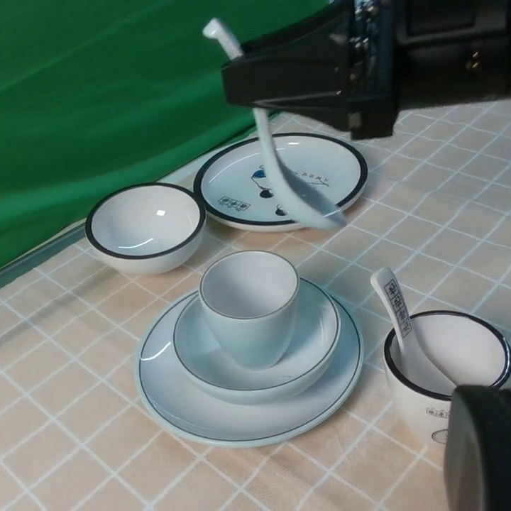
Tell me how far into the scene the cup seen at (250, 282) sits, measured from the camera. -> about 49.1 cm
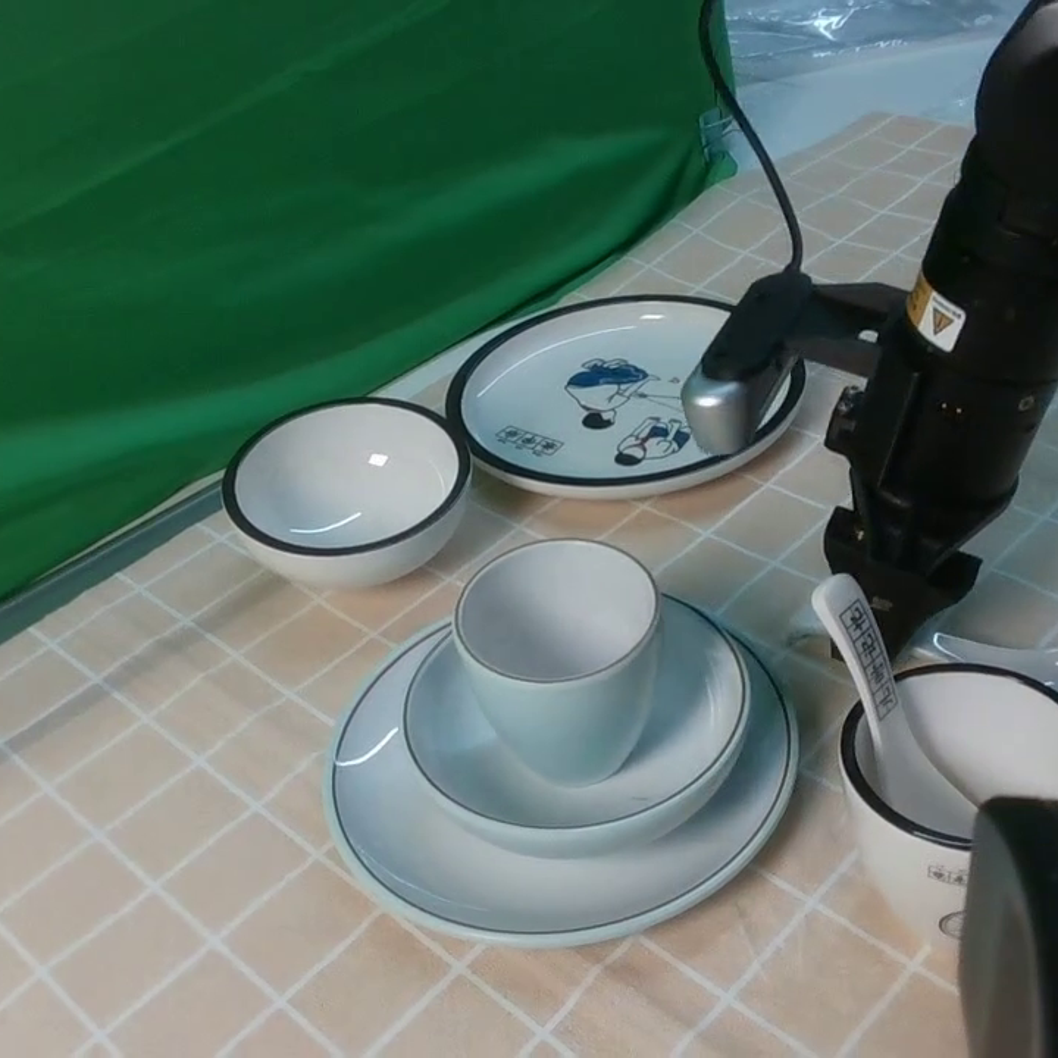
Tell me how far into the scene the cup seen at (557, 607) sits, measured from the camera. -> about 49.3 cm
